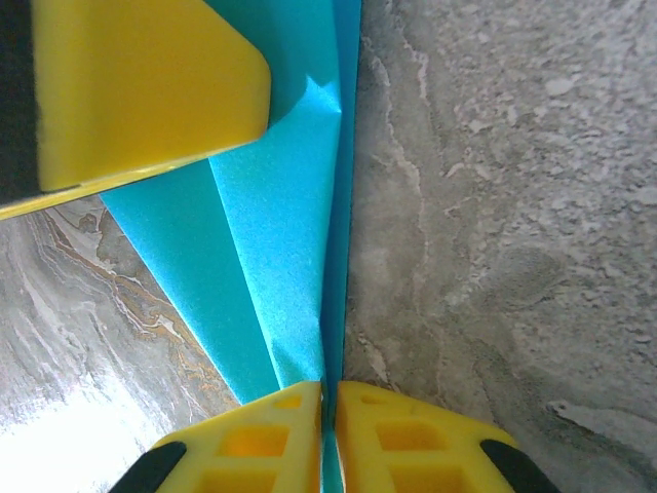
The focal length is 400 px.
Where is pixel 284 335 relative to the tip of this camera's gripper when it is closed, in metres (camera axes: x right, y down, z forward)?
(-0.012, -0.015, 0.001)

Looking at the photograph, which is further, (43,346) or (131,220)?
(43,346)

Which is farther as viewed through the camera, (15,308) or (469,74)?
(15,308)

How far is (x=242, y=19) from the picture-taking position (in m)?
0.081

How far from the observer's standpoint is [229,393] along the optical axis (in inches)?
4.38

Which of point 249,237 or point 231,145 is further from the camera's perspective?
point 249,237

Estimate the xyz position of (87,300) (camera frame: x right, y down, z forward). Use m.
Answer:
(-0.084, 0.019, 0.138)

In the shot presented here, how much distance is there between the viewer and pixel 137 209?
0.367ft

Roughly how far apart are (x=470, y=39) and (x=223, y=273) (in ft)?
0.247

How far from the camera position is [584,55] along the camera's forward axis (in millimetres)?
64

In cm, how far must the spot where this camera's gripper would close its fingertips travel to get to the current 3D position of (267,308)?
2.6

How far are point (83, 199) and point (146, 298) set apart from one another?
4.1cm

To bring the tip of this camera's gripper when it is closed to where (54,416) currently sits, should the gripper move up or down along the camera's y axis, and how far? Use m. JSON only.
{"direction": "down", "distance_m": 0.033}

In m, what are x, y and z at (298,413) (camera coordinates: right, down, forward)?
(-0.006, 0.031, 0.073)

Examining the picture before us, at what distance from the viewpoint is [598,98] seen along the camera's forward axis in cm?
6.3

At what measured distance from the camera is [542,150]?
2.68 inches

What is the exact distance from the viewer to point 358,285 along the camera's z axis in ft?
0.288

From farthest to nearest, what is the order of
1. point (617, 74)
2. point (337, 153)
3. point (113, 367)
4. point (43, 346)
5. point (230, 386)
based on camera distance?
point (43, 346) → point (113, 367) → point (230, 386) → point (337, 153) → point (617, 74)

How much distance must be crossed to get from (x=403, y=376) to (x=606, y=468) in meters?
0.038

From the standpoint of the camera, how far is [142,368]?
5.04 inches

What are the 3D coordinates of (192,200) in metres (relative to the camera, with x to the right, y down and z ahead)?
(-0.036, -0.012, 0.104)

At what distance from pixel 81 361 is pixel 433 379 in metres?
0.129

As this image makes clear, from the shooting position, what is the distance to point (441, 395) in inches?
3.24

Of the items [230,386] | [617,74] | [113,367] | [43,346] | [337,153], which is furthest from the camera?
[43,346]

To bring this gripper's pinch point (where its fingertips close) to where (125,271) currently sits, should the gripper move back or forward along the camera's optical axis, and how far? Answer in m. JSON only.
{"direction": "forward", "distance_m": 0.032}

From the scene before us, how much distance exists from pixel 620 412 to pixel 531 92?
56 millimetres
